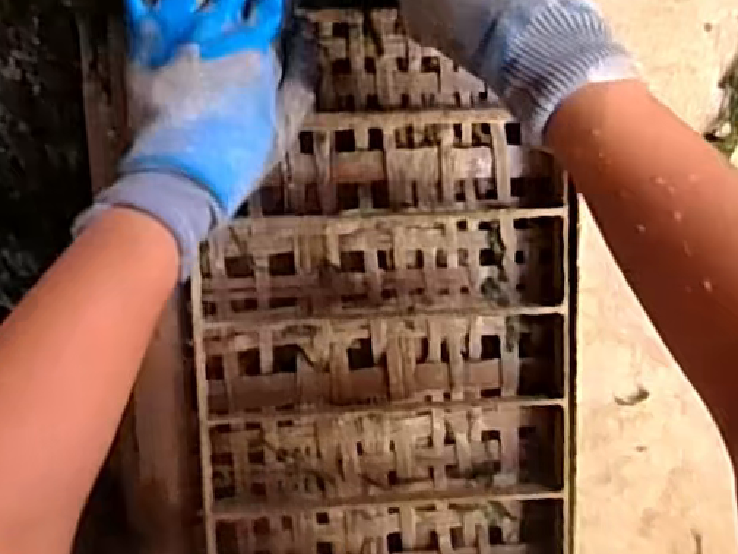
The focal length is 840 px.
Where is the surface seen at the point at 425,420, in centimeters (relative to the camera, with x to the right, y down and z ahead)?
(3.7, 9.5, 54.2)

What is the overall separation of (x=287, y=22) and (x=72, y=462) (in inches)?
10.42

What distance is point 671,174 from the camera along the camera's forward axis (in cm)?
36.7

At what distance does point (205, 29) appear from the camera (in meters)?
0.468

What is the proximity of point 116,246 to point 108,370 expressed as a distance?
2.38 inches

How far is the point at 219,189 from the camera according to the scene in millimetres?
448

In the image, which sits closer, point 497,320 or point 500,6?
point 500,6

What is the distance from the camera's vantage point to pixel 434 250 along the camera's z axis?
0.539 meters

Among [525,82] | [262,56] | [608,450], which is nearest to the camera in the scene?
[525,82]

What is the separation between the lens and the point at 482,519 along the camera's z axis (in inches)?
21.58

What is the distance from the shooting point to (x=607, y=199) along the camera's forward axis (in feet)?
1.254

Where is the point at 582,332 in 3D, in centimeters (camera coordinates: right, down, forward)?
(13.2, 3.6, 52.3)

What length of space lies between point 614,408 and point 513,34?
0.826 feet

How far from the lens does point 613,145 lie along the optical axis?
0.376 meters

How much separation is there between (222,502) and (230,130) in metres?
0.232

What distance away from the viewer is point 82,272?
1.294 ft

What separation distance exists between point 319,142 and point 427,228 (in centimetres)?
8.6

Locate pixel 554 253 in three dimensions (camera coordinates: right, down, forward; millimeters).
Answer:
(118, -13, 539)

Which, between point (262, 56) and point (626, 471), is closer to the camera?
point (262, 56)

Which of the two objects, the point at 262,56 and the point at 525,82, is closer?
the point at 525,82

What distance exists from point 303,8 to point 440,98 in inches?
3.96

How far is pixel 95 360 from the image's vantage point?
0.386m

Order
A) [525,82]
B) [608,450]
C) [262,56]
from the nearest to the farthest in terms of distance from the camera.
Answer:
[525,82]
[262,56]
[608,450]
